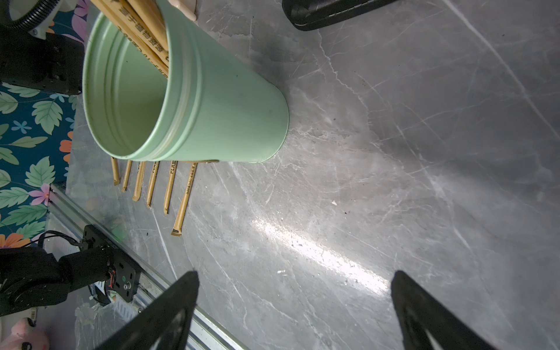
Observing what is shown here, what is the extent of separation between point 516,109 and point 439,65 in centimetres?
7.1

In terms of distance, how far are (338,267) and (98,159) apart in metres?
0.547

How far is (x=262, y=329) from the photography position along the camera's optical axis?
0.270m

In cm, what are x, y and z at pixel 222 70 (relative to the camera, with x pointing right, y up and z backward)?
(-4.9, 6.8, -14.3)

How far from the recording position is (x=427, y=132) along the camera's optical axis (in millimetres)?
193

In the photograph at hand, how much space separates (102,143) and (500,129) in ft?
1.057

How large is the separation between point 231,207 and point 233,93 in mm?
177

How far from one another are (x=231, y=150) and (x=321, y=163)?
0.106 meters

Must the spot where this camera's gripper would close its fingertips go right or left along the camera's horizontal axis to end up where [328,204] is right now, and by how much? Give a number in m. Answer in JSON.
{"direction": "right", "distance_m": 0.046}

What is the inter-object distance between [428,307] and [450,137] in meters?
0.174

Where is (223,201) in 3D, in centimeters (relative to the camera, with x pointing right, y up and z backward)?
(-9.8, -4.4, -29.5)

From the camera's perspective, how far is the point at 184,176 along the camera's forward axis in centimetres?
32.7

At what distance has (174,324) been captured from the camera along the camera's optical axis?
0.085 m

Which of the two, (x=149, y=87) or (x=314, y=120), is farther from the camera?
(x=314, y=120)

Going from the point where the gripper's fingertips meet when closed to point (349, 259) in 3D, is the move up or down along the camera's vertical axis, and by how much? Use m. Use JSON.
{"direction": "down", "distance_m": 0.044}

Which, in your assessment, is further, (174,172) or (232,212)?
(174,172)

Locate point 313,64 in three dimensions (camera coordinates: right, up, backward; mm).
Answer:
(30, 120, -238)

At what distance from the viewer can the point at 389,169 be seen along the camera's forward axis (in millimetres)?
206

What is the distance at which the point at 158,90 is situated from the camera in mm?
188

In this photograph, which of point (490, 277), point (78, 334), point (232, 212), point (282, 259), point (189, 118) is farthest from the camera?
point (78, 334)

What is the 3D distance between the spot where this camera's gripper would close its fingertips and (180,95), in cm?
11.5

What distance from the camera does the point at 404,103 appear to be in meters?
0.200

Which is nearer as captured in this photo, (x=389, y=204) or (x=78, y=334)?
(x=389, y=204)

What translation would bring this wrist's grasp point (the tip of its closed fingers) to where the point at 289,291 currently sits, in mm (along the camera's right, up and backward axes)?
(1, -95, -157)

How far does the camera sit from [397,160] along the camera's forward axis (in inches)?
7.99

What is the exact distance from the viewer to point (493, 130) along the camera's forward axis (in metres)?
0.173

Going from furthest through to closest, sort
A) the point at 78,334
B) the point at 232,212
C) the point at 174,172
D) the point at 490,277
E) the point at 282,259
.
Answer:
1. the point at 78,334
2. the point at 174,172
3. the point at 232,212
4. the point at 282,259
5. the point at 490,277
